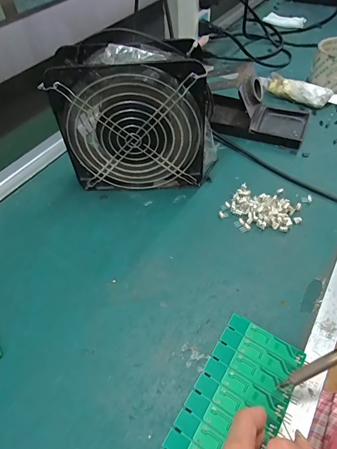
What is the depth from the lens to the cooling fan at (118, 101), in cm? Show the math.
Edges: (39, 90), (209, 90)
Physical size parallel to the image plane ~ 18.5 cm
Apparent size = 209 - 39 = 170 px
Focal length ~ 320 px
Depth = focal length * physical size / apparent size = 320 * 18.5 / 170 = 34.8 cm
